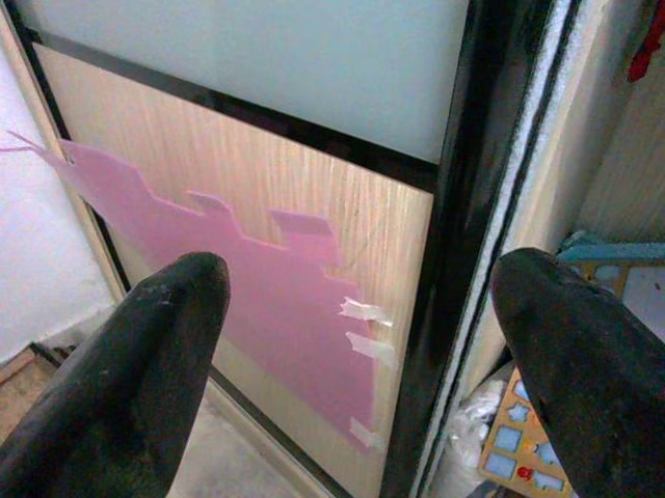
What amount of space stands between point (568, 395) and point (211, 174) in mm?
449

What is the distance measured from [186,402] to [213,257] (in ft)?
0.102

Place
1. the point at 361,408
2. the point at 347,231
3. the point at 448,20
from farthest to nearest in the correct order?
the point at 361,408
the point at 347,231
the point at 448,20

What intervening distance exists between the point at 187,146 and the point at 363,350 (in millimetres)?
299

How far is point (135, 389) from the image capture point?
5.9 centimetres

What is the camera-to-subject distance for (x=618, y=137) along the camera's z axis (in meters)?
0.627

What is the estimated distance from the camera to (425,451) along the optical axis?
0.470 meters

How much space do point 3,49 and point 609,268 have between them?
1.045 metres

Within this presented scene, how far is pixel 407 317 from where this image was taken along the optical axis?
354mm

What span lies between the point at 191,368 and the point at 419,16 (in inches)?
8.94

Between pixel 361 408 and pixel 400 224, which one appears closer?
pixel 400 224

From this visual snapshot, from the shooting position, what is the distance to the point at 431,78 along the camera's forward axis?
24.4 centimetres

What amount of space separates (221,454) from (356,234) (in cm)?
73.9

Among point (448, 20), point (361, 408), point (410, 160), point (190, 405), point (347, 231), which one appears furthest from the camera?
point (361, 408)

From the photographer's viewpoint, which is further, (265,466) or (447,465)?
(265,466)

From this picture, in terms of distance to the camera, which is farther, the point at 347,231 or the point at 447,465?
the point at 447,465

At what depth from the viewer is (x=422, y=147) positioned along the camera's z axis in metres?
0.271

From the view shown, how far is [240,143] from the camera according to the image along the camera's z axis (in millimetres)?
404

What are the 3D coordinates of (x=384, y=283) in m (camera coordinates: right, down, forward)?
(0.041, 0.028, 0.352)

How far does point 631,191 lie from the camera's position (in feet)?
2.138

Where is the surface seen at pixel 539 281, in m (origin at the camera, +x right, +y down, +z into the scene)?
(0.041, 0.006, 0.084)

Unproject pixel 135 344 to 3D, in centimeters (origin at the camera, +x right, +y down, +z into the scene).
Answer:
(-3.0, 1.4, 6.3)

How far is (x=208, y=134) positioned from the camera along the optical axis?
437mm
